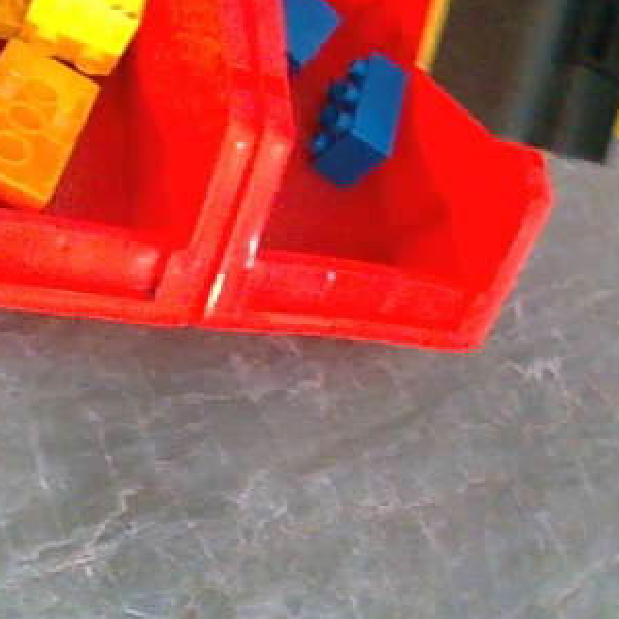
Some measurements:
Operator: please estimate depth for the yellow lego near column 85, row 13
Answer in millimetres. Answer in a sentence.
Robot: It's about 256 mm away.
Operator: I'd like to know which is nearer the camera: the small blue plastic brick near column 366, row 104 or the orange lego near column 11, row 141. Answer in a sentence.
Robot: It looks like the orange lego is nearer.
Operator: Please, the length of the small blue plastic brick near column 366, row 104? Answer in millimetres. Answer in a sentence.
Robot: I make the small blue plastic brick near column 366, row 104 about 57 mm.
